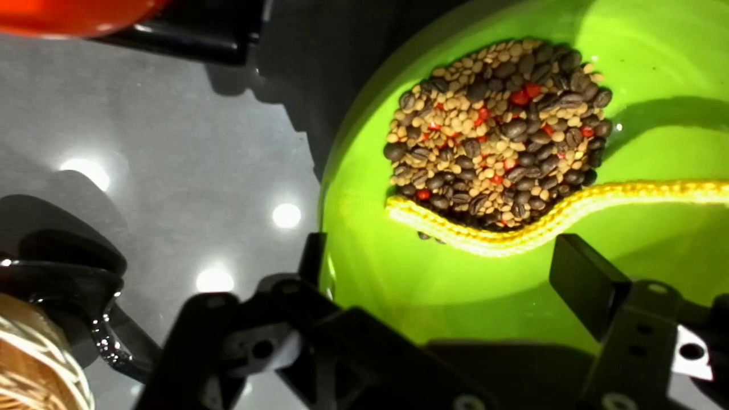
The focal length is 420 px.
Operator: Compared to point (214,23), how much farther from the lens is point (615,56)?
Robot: About 8.4 cm.
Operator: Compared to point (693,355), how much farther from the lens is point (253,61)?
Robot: About 8.3 cm.
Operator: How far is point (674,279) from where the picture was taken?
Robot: Roughly 21.5 cm.
